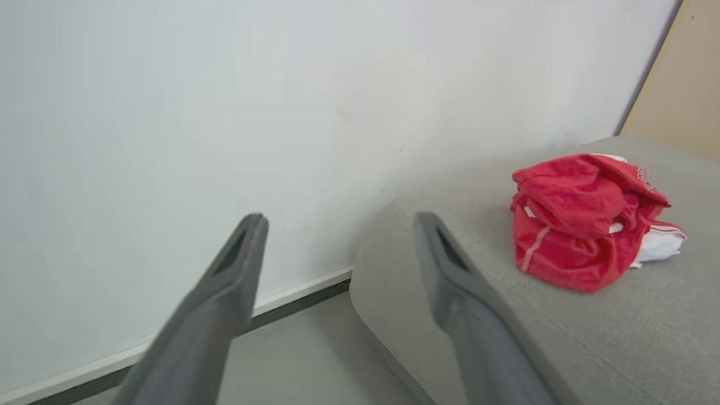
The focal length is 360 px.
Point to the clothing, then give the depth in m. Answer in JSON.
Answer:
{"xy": [573, 231], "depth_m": 0.430}

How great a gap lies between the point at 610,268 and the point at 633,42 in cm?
114.8

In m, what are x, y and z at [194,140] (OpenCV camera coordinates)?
(-0.223, -0.084, 0.471)

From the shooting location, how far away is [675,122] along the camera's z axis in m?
1.324

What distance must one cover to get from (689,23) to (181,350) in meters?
1.759

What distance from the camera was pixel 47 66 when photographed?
335 mm

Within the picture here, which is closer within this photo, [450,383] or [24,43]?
[24,43]

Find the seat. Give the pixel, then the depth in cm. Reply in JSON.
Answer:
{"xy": [672, 349], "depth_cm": 38.6}

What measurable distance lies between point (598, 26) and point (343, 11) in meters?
0.849

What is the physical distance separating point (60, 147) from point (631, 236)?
26.63 inches

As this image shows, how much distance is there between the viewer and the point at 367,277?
629 millimetres

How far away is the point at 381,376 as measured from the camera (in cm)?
68.7

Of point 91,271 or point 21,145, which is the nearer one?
point 21,145

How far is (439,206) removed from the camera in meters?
0.578

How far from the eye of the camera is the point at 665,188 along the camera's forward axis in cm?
71.9

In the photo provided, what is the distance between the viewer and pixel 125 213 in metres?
0.458

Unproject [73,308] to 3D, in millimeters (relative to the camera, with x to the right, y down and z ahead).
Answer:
(-402, 150, 472)

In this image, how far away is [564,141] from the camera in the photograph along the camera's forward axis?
4.085 feet
